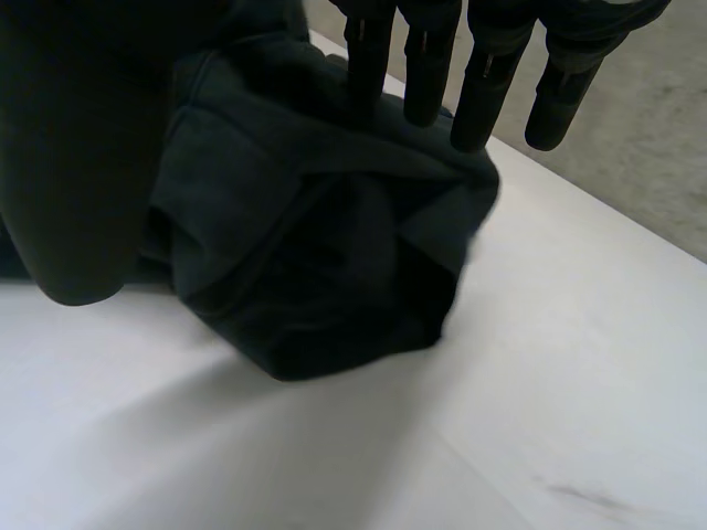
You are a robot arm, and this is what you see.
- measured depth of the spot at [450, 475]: 18.7 cm
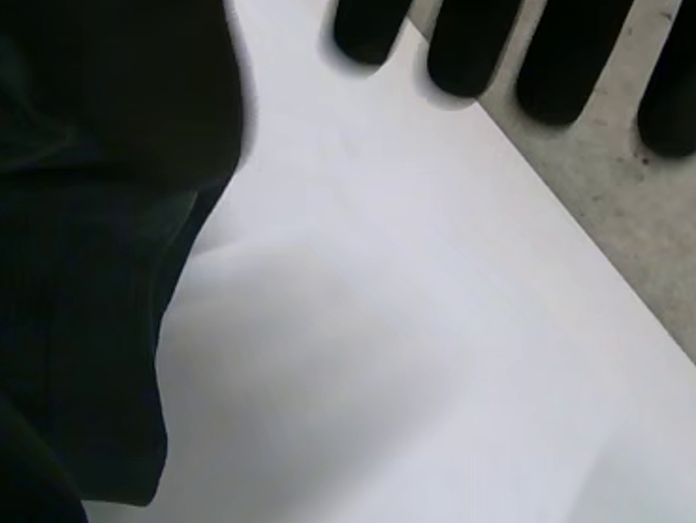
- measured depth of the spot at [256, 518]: 24.0 cm
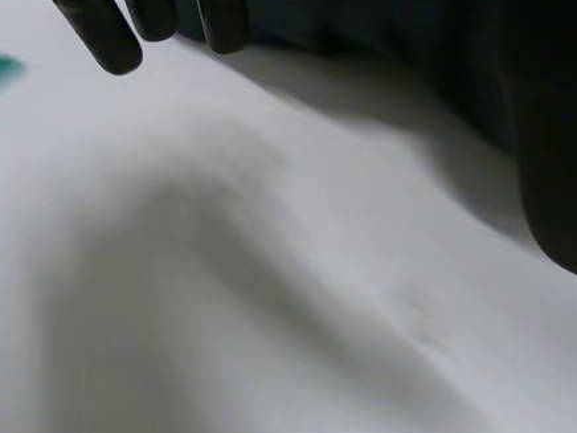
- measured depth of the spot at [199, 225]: 21.4 cm
